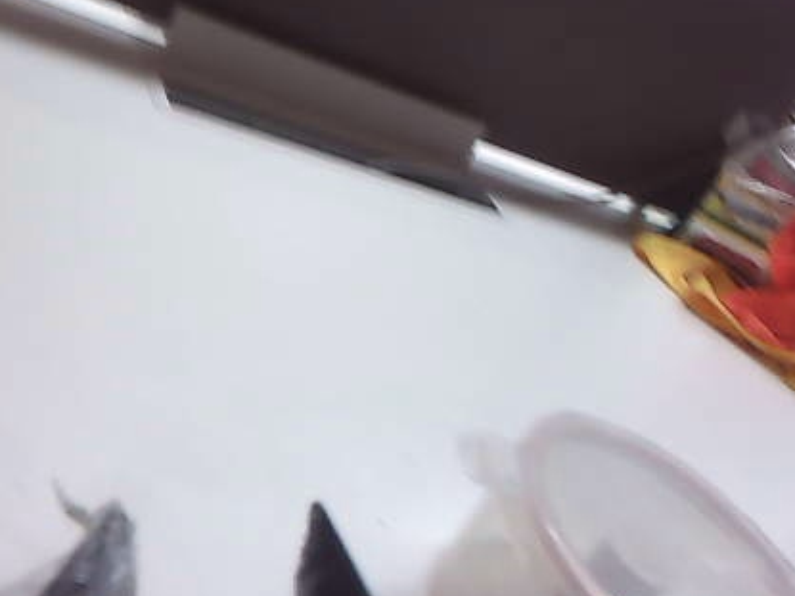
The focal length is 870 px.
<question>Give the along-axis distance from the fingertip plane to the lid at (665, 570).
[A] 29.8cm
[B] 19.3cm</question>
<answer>[B]</answer>
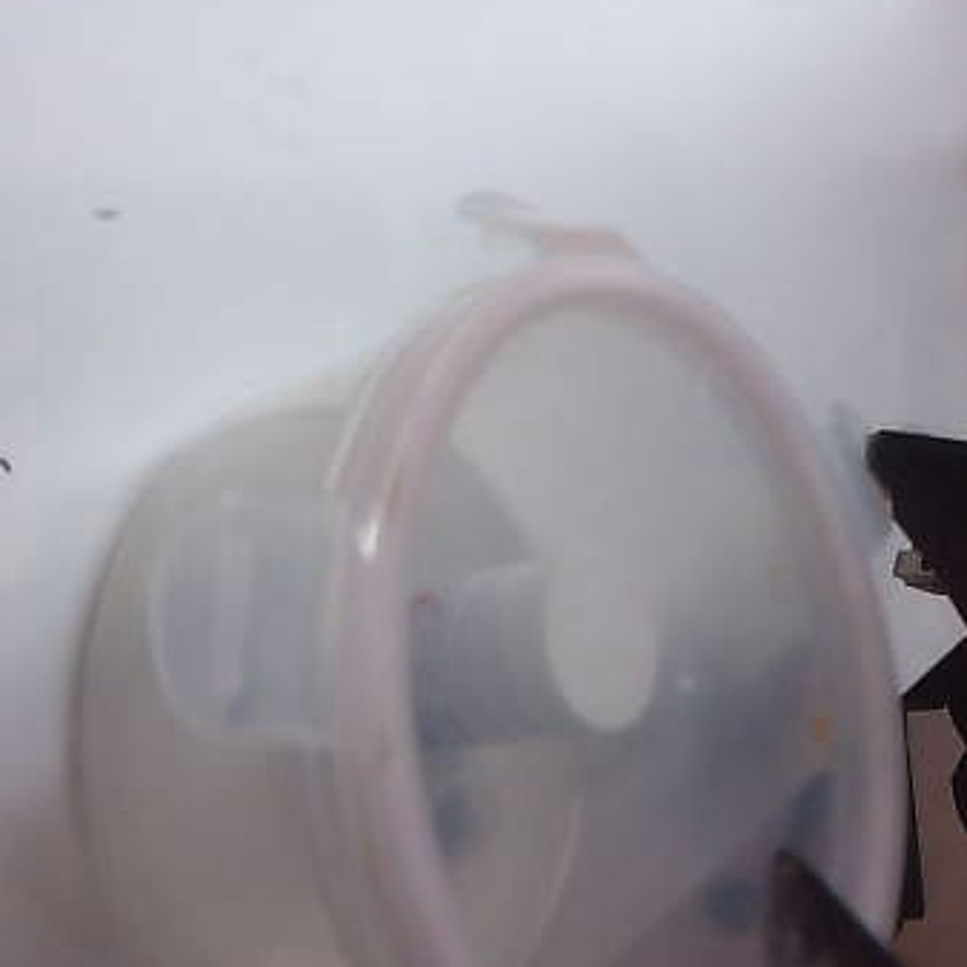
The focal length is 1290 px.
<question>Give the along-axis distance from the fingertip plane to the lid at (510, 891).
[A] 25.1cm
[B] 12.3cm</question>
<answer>[B]</answer>
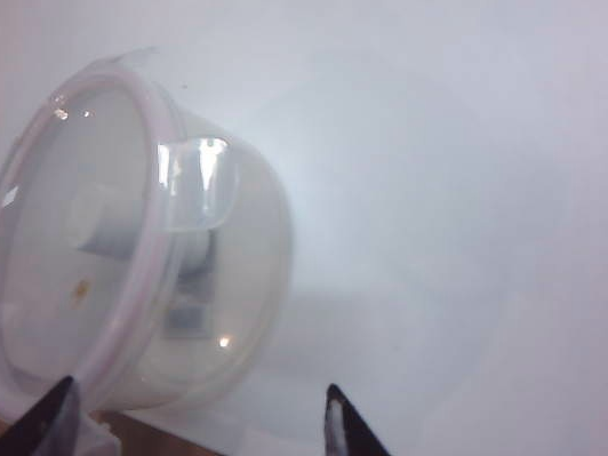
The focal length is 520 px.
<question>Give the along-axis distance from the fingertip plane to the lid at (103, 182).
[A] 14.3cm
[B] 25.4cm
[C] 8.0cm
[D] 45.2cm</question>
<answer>[A]</answer>
